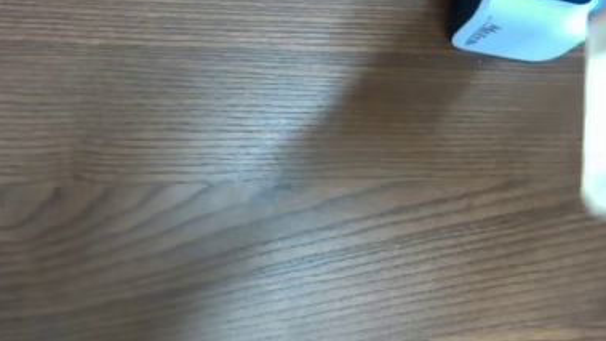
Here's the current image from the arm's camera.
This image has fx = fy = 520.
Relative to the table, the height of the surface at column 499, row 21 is 5 centimeters.
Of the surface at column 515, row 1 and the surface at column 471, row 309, the surface at column 471, row 309 is lower.
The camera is 36 centimeters above the table.
